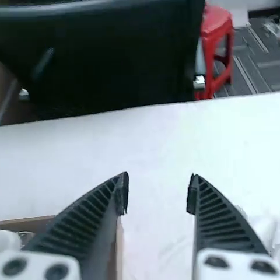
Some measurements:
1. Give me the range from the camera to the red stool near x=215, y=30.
120.3 cm
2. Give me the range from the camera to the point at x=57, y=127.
52.7 cm
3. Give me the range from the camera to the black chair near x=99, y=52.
53.1 cm
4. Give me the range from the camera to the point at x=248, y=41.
189.8 cm
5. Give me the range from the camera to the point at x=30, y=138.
51.6 cm
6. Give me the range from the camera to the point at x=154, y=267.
32.5 cm
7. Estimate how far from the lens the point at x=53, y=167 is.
45.8 cm
